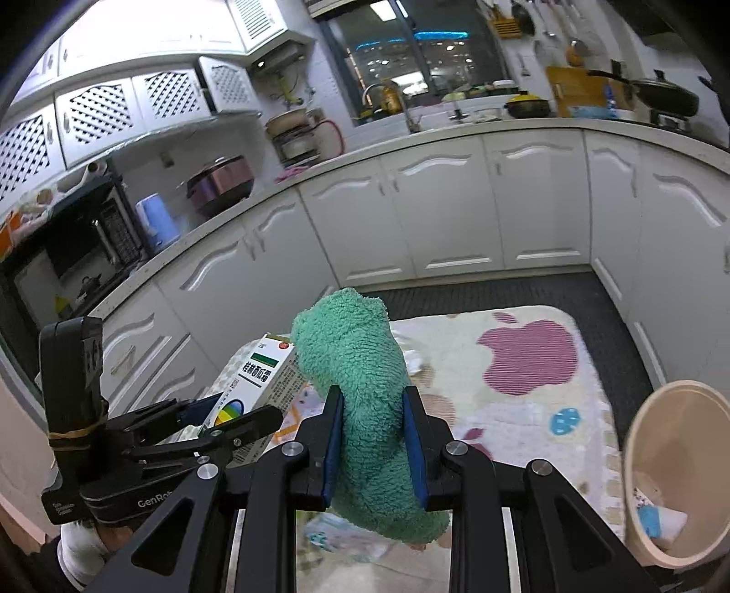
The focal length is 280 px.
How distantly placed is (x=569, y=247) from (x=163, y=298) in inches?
64.68

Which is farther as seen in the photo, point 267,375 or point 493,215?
point 493,215

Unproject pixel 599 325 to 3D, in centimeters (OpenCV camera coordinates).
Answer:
(91.0, 0.6, 82.9)

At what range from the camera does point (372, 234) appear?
1370 millimetres

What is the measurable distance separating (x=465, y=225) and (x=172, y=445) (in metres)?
1.312

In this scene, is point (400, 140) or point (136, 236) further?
point (400, 140)

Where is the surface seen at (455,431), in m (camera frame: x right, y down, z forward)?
(0.088, 0.107, 0.256)

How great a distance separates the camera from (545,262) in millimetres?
1146

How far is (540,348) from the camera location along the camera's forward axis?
11.57 inches

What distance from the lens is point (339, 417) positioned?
0.101 m

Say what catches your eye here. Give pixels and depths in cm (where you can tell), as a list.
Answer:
- box (264, 379): 17.9 cm
- sock (361, 391): 10.9 cm
- worktop (502, 410): 25.5 cm
- beige bin (638, 457)

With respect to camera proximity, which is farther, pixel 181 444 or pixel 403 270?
pixel 403 270

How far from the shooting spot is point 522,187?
3.191 ft

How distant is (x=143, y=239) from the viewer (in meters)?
0.681

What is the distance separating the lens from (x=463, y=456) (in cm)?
7.3

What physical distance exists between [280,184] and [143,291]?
0.815m

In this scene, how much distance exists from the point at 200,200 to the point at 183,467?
4.346ft

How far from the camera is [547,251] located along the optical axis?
3.656 ft
